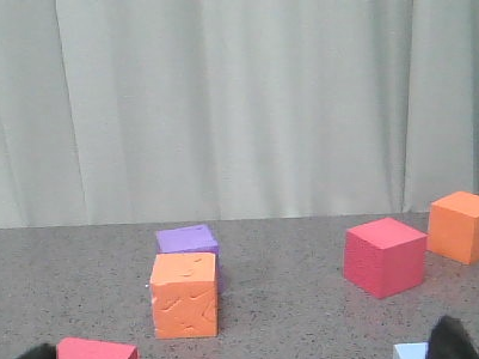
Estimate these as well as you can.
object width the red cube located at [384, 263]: 8.5 centimetres
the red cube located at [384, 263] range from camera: 60.5 centimetres
